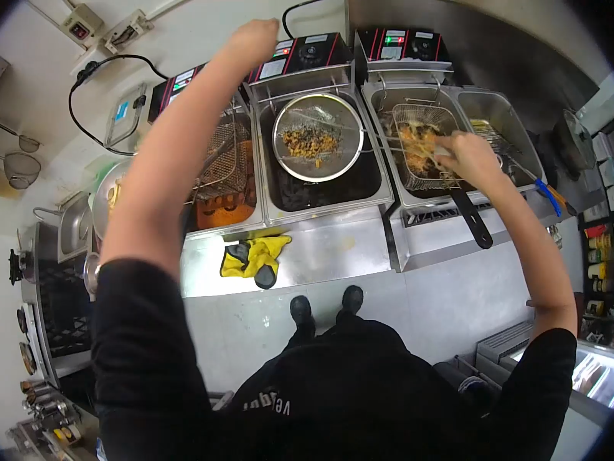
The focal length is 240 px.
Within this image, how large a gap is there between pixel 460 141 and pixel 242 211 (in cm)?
52.9

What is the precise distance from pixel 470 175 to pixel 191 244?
70.4 cm

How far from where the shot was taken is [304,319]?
1310 millimetres

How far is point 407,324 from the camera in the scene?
50.96 inches

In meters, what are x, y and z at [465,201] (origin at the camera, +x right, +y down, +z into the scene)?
(0.318, -0.062, 0.393)

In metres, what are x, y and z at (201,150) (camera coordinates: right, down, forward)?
(-0.108, -0.084, 0.217)

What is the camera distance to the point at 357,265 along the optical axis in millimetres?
643

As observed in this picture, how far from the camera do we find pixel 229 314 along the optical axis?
1434 millimetres

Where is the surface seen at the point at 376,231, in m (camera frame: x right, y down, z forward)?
(0.187, 0.002, 0.618)

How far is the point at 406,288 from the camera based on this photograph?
129.7 cm

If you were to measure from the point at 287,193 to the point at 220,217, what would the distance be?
20.7 cm

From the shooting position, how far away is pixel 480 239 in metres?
0.327

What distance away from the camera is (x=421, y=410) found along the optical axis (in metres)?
0.906

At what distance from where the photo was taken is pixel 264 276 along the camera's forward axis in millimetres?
606

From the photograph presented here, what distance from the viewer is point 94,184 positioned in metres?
0.837

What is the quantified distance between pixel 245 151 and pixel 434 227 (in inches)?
28.84
